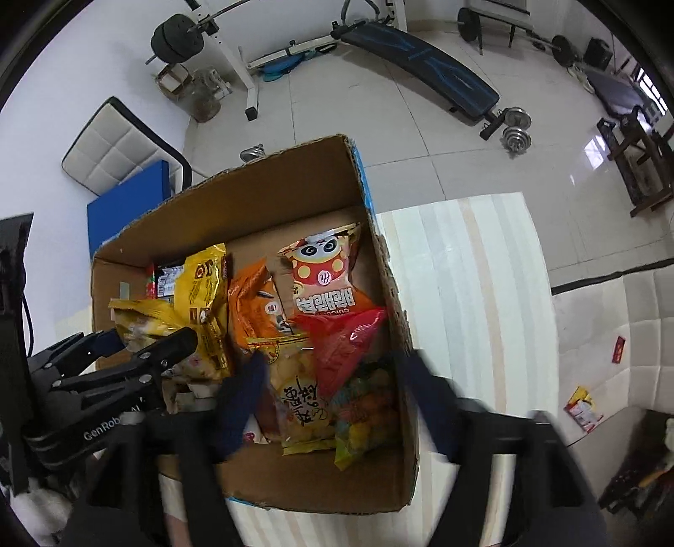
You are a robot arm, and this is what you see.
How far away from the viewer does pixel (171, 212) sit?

7.5in

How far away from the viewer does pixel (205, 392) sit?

8.9in

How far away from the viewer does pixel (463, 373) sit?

8.6in

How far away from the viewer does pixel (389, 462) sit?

6.8in

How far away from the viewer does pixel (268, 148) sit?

45.4in

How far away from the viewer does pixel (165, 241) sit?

9.3in

